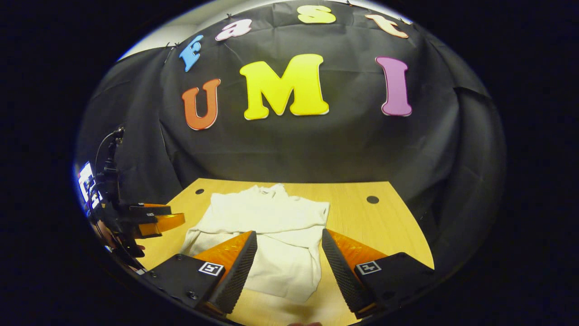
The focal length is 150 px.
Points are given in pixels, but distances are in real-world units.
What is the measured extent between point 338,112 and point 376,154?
0.901 ft

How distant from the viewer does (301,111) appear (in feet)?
1.820

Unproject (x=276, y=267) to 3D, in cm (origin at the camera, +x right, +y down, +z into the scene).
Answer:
(-3.5, 28.7, 27.7)

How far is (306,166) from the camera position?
0.681 meters

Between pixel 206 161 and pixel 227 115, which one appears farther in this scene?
pixel 206 161

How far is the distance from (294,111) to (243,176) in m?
0.483

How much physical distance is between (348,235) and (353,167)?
0.370 m

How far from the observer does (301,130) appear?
594 mm

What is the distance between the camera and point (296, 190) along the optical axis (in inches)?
26.36

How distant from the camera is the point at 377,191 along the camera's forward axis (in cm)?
58.6

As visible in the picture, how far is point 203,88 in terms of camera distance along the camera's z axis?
546mm

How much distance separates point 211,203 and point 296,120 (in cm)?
55.0

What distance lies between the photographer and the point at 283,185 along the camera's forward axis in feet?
2.352

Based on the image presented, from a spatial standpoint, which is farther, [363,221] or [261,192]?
[261,192]

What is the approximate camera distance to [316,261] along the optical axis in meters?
0.292

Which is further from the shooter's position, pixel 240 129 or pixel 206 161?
pixel 206 161

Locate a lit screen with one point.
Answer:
(83, 181)

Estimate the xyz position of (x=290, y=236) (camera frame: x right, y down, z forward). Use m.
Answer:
(0.000, 0.232, 0.378)
